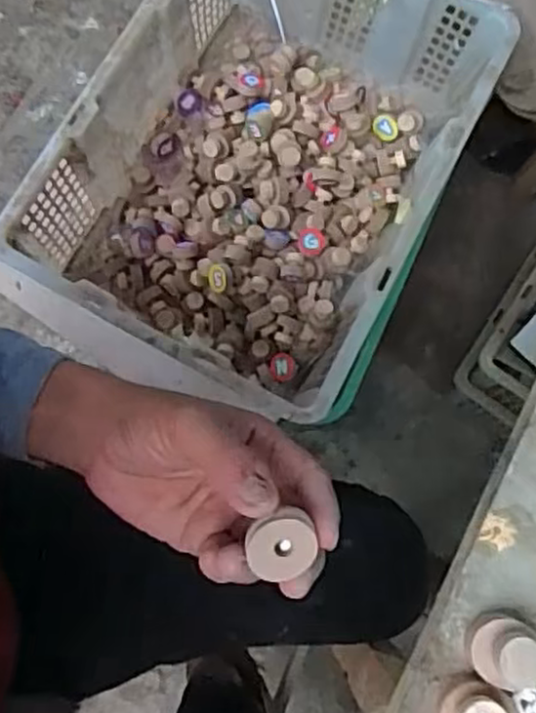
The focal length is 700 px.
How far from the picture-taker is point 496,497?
0.33 meters

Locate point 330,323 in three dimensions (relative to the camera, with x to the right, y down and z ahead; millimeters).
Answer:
(66, -36, 745)

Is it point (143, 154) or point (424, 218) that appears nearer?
point (424, 218)

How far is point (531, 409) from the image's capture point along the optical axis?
33.8cm

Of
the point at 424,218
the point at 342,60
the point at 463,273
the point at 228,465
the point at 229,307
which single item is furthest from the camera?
the point at 463,273

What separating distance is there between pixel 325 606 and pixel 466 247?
0.81 m

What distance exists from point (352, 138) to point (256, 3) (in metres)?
0.26

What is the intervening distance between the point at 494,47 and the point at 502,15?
0.140 ft

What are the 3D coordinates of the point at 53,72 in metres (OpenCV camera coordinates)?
(-0.402, -0.531, 1.255)

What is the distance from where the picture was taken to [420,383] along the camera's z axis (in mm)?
1094

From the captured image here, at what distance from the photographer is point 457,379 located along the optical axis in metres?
0.95

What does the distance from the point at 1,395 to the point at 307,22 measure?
678 mm

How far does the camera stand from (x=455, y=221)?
4.035 feet

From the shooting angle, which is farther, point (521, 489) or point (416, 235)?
point (416, 235)

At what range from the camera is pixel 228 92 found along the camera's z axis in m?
0.81

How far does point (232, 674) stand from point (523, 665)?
59.0cm

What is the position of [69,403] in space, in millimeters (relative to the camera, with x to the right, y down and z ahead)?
(-107, 25, 378)

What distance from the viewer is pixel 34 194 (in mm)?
670

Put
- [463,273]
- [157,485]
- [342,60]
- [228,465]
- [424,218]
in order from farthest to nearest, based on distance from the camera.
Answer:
[463,273], [342,60], [424,218], [157,485], [228,465]

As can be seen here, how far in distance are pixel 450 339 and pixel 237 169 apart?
524 millimetres

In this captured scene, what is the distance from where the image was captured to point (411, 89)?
86.8cm

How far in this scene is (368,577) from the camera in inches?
23.03

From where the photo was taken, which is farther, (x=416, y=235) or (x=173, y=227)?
(x=173, y=227)
